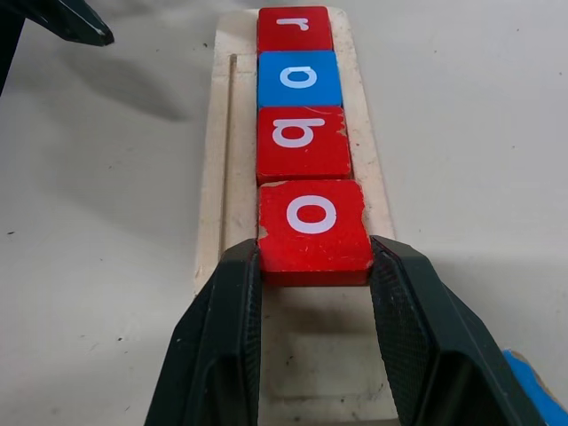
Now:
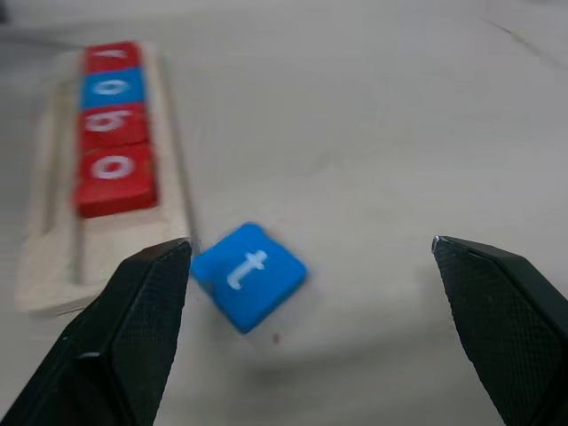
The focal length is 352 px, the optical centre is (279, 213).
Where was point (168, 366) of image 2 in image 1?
on the gripper
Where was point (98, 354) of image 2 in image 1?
on the gripper
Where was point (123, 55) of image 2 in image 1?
[311, 29]
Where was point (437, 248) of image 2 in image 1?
on the gripper
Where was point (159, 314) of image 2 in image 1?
on the gripper
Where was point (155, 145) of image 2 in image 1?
[358, 180]
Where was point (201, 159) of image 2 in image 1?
[421, 215]
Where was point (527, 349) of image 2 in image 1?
on the gripper
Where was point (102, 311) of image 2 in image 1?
on the gripper
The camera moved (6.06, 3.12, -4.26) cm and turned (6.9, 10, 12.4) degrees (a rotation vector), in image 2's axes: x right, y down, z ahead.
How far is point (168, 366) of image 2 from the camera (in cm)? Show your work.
In image 1: it moves with the camera, so can't triangulate
Depth by eye ≈ 7.7 cm
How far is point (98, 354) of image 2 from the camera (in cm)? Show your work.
In image 1: it moves with the camera, so can't triangulate
Depth by eye ≈ 5.4 cm
